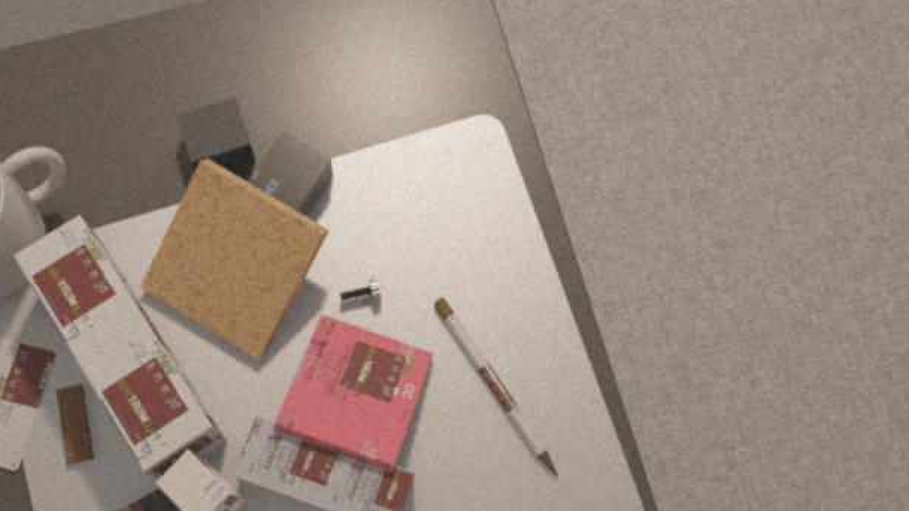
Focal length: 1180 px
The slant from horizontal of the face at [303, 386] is 21 deg.
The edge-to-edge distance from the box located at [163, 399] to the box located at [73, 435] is 14 millimeters.
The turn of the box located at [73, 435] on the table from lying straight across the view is 76 deg.
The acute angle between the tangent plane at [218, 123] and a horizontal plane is 0 deg.
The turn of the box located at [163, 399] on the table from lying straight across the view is 55 deg.
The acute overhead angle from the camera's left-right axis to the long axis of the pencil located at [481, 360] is 56 deg.
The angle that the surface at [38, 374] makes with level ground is 0 deg.
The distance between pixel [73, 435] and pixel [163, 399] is 105 millimeters.
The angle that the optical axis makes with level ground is 75 deg.
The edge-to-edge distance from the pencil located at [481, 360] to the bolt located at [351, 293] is 38 millimeters.
